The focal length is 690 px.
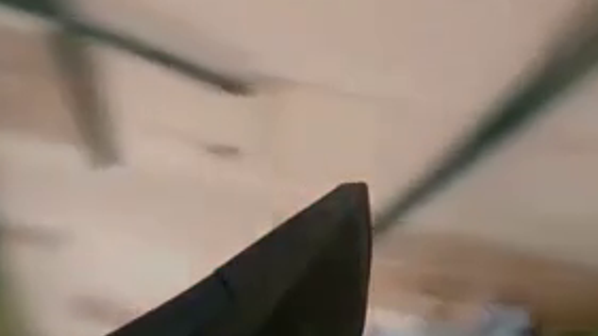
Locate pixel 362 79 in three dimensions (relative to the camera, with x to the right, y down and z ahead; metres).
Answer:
(0.023, -0.031, 0.240)

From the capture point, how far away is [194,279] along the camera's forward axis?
1.038 ft

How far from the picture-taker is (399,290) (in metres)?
0.279

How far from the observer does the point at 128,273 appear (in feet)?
1.078

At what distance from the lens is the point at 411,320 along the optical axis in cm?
28.3

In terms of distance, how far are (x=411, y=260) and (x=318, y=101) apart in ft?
0.239

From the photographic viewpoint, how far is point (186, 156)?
28.6cm

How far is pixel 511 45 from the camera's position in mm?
214

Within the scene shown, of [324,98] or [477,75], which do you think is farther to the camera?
[324,98]

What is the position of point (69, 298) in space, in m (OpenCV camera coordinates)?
(-0.101, 0.058, 0.351)

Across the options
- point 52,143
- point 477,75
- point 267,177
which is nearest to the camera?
point 477,75

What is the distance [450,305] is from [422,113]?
8.3cm

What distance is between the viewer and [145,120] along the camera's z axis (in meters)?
0.285

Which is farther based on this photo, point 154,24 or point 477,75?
point 154,24

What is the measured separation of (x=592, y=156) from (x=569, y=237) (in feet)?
0.112

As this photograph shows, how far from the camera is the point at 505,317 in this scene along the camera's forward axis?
0.870 feet

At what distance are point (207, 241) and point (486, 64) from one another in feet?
0.468

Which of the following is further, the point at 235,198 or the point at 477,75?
the point at 235,198

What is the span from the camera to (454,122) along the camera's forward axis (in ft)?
0.769

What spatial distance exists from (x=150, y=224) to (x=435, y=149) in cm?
13.1

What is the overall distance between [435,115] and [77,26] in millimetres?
138

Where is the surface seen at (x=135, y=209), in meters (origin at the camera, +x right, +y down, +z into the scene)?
(-0.065, 0.016, 0.309)

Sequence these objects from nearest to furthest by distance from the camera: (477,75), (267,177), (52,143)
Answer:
(477,75) < (267,177) < (52,143)
